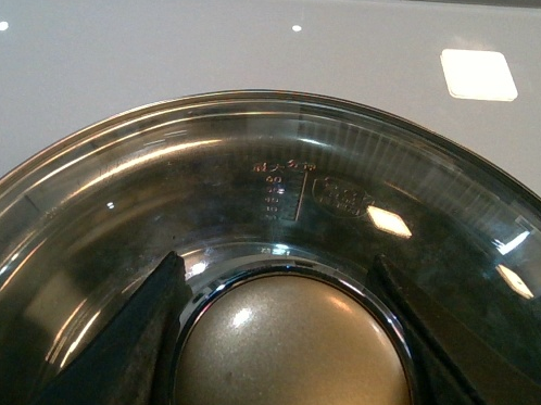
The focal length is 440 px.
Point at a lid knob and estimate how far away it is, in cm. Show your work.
Pixel: (294, 362)
Edges: (181, 353), (402, 353)
Apparent span = 402 - 181 = 221 px
Physical span ~ 4.0 cm
Distance from the camera = focal length * physical span / apparent span = 440 * 4.0 / 221 = 8.0 cm
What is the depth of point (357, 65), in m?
0.418
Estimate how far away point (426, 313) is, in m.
0.077
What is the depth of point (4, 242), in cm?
15.2
